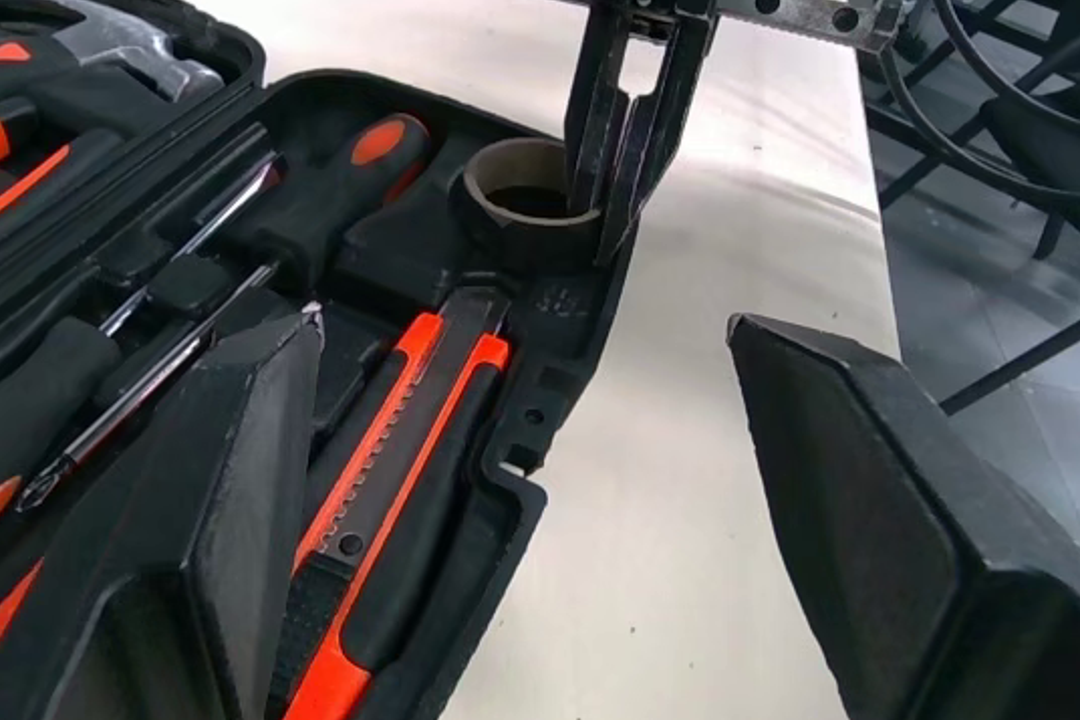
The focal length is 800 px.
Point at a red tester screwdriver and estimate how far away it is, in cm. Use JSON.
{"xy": [367, 549], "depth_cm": 16.4}
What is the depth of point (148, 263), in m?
0.208
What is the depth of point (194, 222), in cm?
22.9
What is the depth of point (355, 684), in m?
0.142
